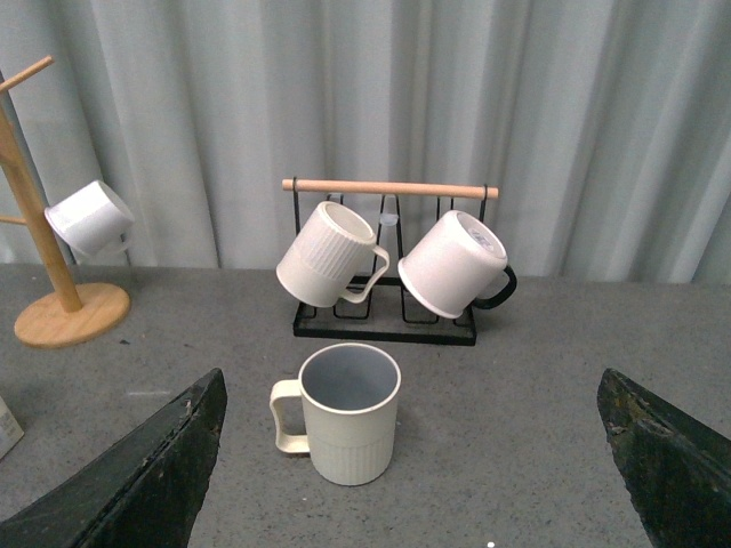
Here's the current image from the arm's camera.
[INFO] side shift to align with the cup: left: 0.9 inches
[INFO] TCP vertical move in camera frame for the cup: down
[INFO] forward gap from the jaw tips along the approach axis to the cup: 6.6 inches
